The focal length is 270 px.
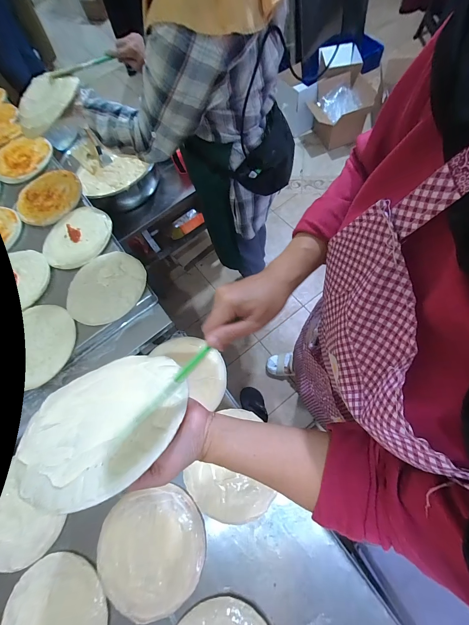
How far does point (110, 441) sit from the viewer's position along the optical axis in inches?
10.89

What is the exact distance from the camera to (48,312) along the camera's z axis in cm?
65.8

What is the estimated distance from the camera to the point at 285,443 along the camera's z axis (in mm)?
299

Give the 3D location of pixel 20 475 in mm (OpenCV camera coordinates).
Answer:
(-221, 169, 278)

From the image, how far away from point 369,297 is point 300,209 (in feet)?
5.313

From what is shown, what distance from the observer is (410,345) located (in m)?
0.182

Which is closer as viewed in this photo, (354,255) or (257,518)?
(354,255)

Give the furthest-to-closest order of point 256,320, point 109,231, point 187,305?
point 187,305 → point 109,231 → point 256,320

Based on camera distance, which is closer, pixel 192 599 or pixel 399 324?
pixel 399 324

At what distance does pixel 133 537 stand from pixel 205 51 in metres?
0.886

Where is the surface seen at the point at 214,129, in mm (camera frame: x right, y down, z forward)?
(-45, -405, 594)

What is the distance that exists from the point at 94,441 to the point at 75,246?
61.8cm

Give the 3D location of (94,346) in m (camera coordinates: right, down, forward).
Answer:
(-0.335, 0.081, 0.641)

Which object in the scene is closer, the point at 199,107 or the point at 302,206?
the point at 199,107

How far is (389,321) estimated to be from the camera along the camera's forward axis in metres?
0.204

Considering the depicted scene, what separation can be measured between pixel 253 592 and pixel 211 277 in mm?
1298

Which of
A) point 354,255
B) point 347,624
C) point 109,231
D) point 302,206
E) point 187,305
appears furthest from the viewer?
point 302,206

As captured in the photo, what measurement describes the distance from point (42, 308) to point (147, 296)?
0.878 feet

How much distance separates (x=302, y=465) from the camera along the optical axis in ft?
0.933

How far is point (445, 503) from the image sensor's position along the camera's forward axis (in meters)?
0.176

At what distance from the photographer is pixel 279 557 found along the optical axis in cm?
49.4

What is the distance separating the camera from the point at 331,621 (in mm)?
454

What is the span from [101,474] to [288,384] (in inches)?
43.60
